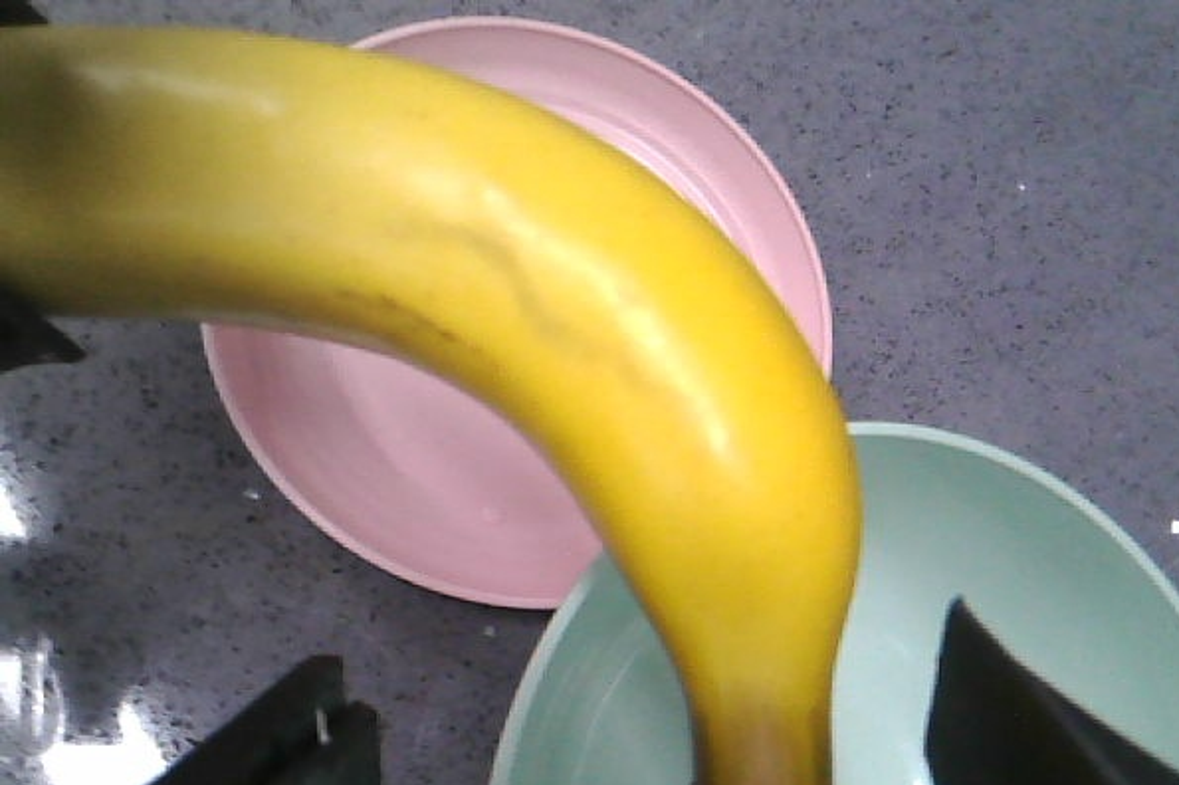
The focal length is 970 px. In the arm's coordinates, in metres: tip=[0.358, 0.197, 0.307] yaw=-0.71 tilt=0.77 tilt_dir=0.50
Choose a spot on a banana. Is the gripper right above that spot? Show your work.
Banana: at (320, 189)
Spot straight below the gripper: (511, 759)
Error right in the image ~ -0.043 m
Error up in the image ~ 0.063 m
Image right, in the arm's axes = (cos(yaw), sin(yaw)) = (cos(-0.71), sin(-0.71)) = (0.758, -0.652)
Image up, in the arm's axes = (-sin(yaw), cos(yaw)) = (0.652, 0.758)
Move = error right * image right + error up * image up = -0.043 * (0.758, -0.652) + 0.063 * (0.652, 0.758) = (0.008, 0.076) m
New position = tip + move = (0.358, 0.197) + (0.008, 0.076) = (0.366, 0.273) m
Length of the move = sqrt(0.008**2 + 0.076**2) = 0.076 m
Lined up (within 0.02 m)? 0.076 >= 0.02, so no
